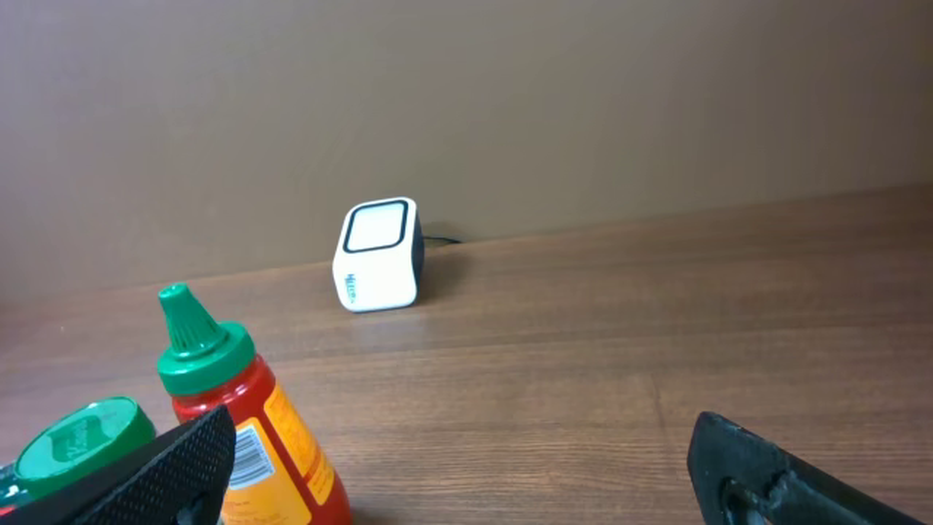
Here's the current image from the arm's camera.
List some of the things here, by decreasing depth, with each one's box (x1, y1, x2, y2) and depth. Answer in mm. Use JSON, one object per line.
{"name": "white cube device", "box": [332, 197, 424, 312], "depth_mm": 505}
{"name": "green-lidded jar", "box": [15, 397, 156, 499], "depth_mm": 284}
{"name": "red sauce bottle", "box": [157, 284, 351, 525], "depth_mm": 228}

